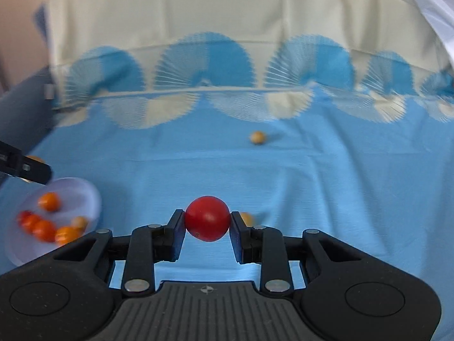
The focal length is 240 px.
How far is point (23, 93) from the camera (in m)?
0.522
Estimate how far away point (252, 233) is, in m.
0.100
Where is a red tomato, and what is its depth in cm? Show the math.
Position in the image: (207, 218)
Edge pixels: (207, 196), (207, 242)
Apparent span = 242 - 196 = 46 px
True span ~ 2.6 cm
Depth = focal length * true span / apparent span = 240 * 2.6 / 46 = 13.6 cm
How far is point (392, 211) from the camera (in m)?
0.281
